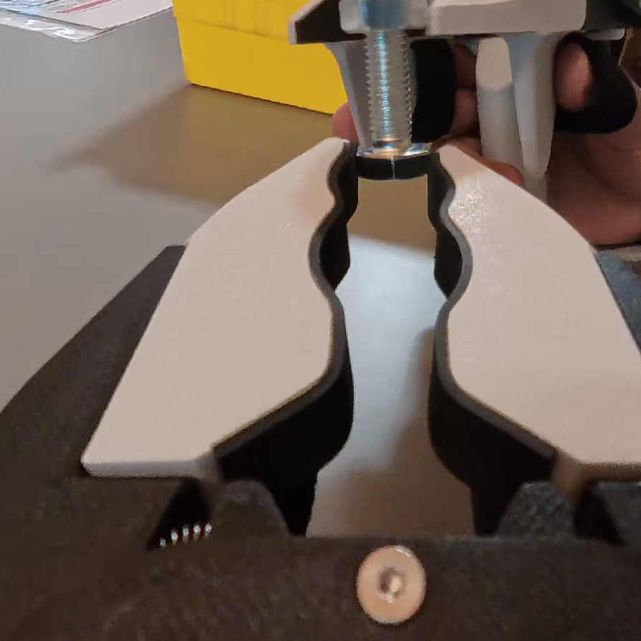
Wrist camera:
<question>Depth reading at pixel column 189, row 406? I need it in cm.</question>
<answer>The depth is 7.7 cm.</answer>
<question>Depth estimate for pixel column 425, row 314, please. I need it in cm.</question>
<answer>26.4 cm from the camera.</answer>
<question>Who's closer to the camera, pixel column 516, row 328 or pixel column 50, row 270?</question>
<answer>Pixel column 516, row 328, by the look of it.</answer>
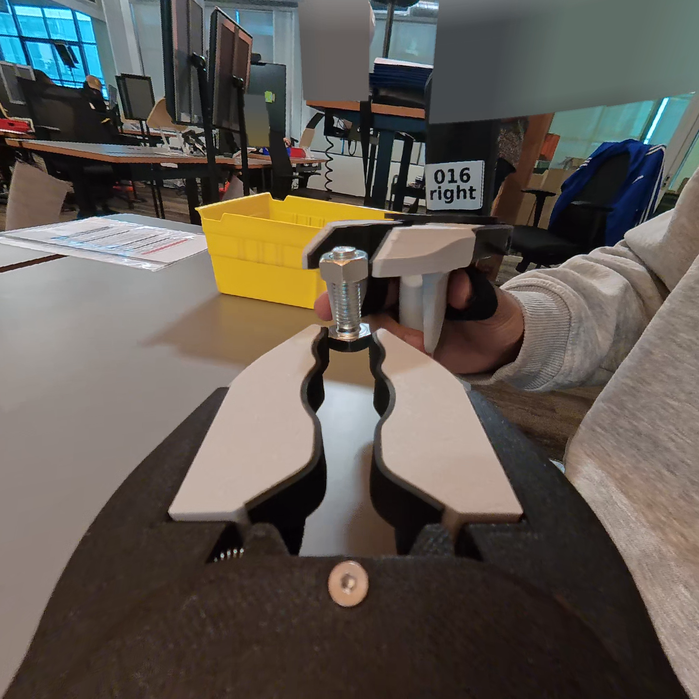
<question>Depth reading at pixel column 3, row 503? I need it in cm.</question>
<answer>The depth is 18.0 cm.</answer>
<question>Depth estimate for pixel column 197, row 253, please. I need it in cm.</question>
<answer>58.2 cm from the camera.</answer>
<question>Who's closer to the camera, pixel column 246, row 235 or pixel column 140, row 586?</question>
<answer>Pixel column 140, row 586, by the look of it.</answer>
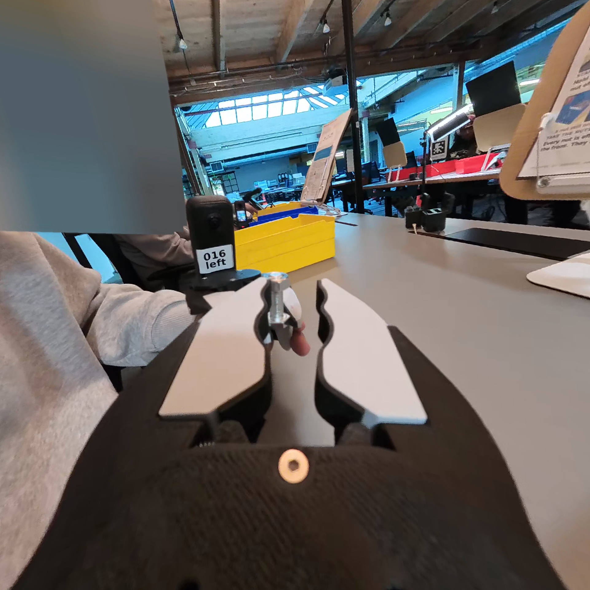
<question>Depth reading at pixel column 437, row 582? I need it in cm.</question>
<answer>The depth is 3.8 cm.</answer>
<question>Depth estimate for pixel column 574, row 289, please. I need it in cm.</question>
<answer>32.7 cm from the camera.</answer>
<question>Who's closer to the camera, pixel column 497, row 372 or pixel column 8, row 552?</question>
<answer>Pixel column 8, row 552, by the look of it.</answer>
